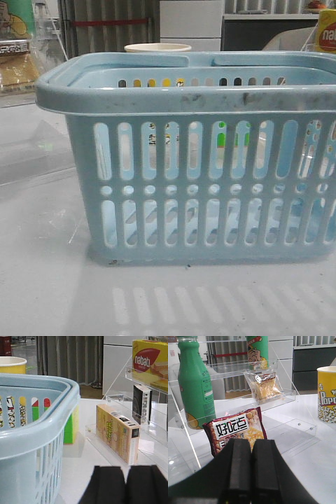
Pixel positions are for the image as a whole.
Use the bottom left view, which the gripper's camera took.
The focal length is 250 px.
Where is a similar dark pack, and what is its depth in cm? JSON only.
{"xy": [141, 404], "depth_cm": 49.9}
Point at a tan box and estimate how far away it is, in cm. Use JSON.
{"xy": [118, 432], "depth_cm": 50.8}
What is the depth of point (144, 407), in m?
0.501
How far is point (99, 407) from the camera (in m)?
0.573
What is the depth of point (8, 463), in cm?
20.7
